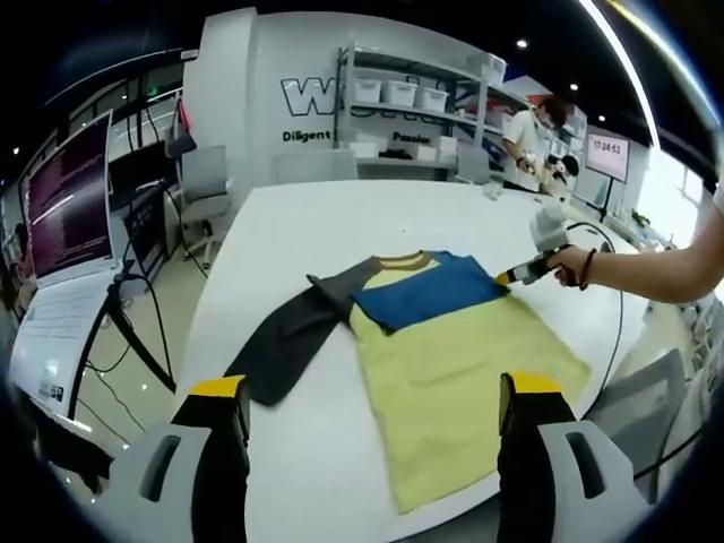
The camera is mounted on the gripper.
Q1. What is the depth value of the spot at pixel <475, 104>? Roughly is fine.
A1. 239 cm

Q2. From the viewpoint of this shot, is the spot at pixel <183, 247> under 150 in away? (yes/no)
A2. Yes

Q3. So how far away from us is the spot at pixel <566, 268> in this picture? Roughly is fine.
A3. 30 cm

